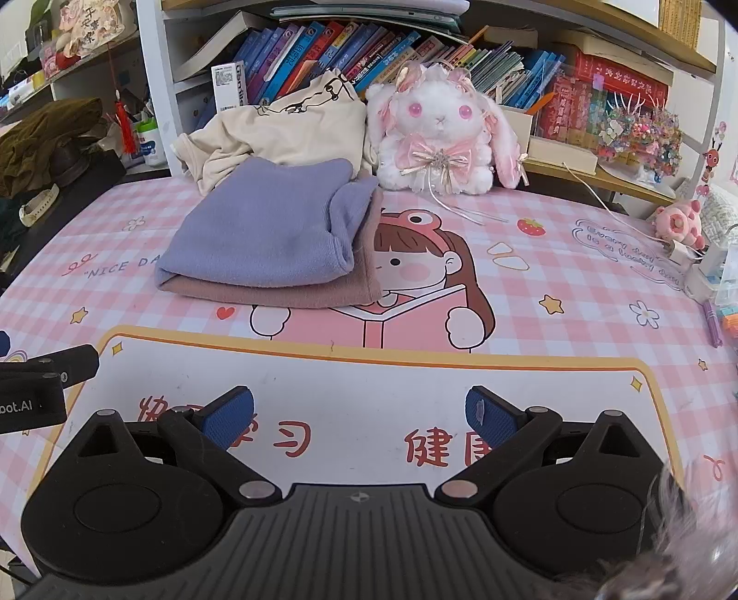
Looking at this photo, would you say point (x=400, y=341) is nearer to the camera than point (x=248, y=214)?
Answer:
Yes.
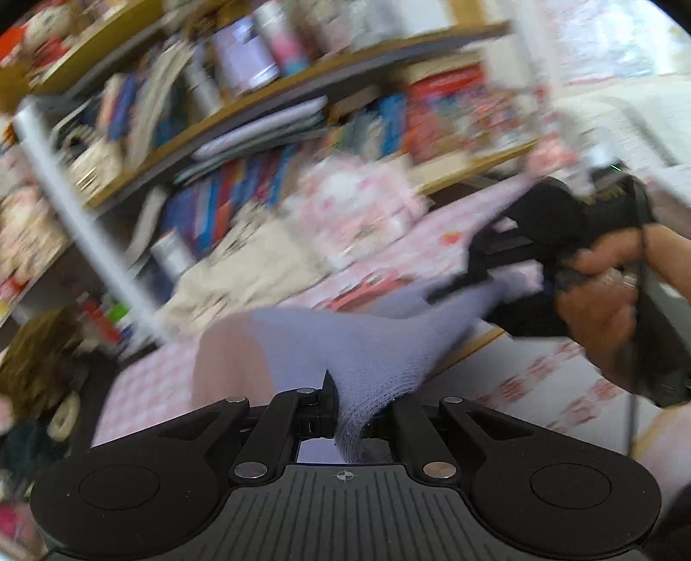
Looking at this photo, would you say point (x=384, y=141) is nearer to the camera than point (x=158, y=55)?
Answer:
No.
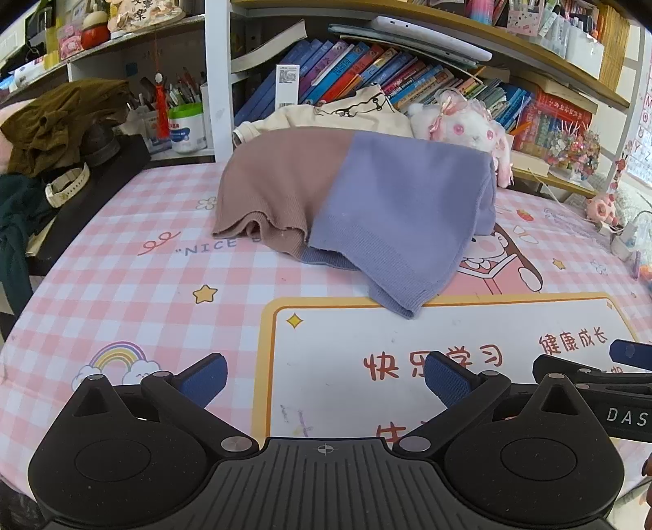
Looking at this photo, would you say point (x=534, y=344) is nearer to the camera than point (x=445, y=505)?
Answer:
No.
